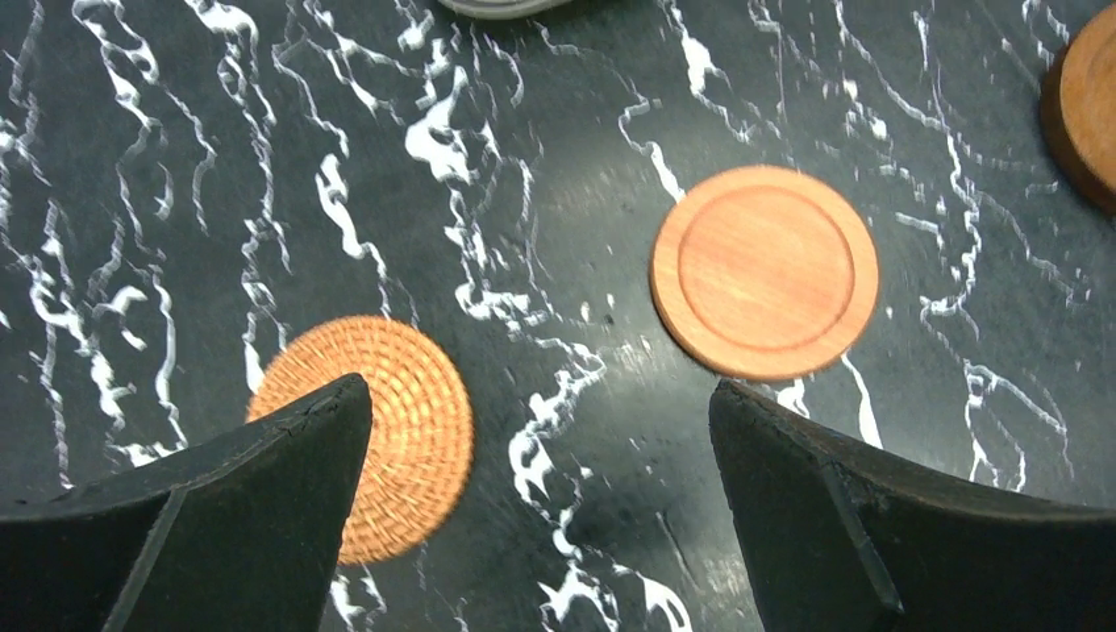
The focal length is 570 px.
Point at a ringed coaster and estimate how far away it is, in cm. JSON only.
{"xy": [765, 269], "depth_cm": 22.9}
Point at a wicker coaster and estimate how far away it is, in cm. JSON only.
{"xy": [420, 444], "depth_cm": 22.7}
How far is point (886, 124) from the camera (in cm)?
24.4
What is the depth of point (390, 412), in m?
0.231
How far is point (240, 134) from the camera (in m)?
0.273
